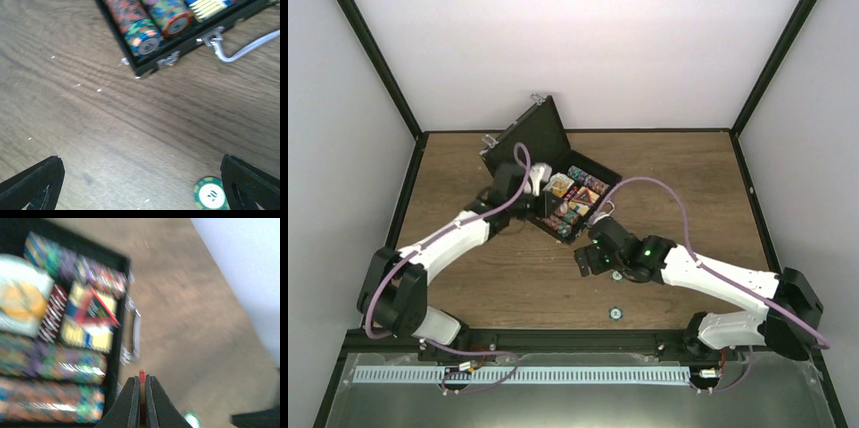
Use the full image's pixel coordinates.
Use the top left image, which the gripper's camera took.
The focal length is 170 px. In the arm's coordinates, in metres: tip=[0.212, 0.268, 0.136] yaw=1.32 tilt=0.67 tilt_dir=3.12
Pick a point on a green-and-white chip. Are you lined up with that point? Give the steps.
Green-and-white chip: at (210, 194)
Spot straight below the gripper: (159, 153)
Gap right in the picture ≈ 0.058 m
Gap up in the picture ≈ -0.045 m
Picture right, in the arm's axes = (cos(yaw), sin(yaw)) = (cos(1.32), sin(1.32)) = (0.248, 0.969)
Picture up, in the arm's axes = (-sin(yaw), cos(yaw)) = (-0.969, 0.248)
Move = gap right × picture right + gap up × picture up = 0.058 × (0.248, 0.969) + (-0.045) × (-0.969, 0.248) = (0.058, 0.045) m
Target = tip + move = (0.212, 0.268) + (0.058, 0.045) = (0.270, 0.313) m
Length of the move = √(0.058² + 0.045²) = 0.073 m
Lined up (within 0.02 m)? 0.073 ≥ 0.02, so no
